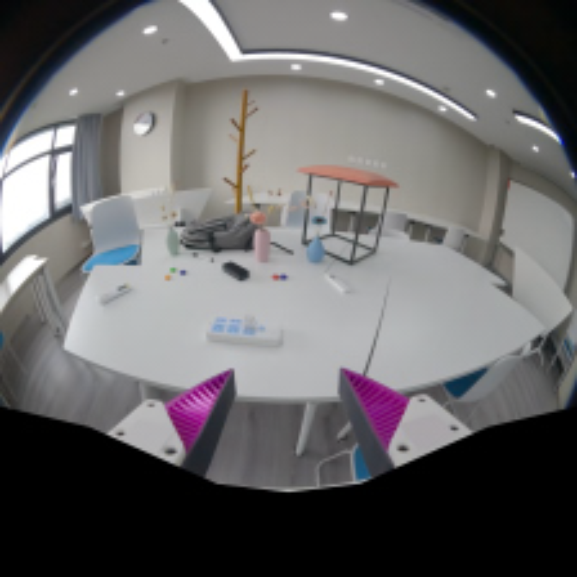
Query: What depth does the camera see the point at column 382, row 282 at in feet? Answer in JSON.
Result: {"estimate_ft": 3.5}
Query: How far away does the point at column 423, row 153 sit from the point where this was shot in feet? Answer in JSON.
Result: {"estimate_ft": 9.4}
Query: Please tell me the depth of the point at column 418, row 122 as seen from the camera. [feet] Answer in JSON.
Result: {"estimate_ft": 8.4}
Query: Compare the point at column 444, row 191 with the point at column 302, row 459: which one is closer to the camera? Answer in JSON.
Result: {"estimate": "point at column 302, row 459"}
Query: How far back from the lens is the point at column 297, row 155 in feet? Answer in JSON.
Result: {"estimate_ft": 10.0}
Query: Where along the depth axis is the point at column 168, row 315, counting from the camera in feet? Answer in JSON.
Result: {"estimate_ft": 2.3}
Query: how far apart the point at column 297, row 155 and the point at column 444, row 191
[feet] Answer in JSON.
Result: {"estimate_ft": 9.2}
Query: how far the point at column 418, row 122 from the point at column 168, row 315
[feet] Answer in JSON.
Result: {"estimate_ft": 14.5}
